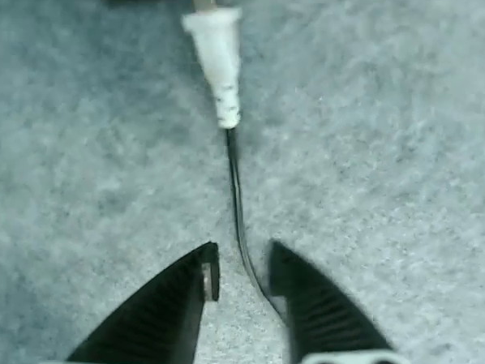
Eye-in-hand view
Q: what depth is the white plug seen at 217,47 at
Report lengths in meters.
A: 0.127
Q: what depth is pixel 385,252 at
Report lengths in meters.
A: 0.161
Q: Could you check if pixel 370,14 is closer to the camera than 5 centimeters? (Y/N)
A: N
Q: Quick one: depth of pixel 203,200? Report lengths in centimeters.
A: 15.4
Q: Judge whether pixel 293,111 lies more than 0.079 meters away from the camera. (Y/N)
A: Y
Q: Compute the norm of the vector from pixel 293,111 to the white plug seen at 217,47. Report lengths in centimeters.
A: 3.6
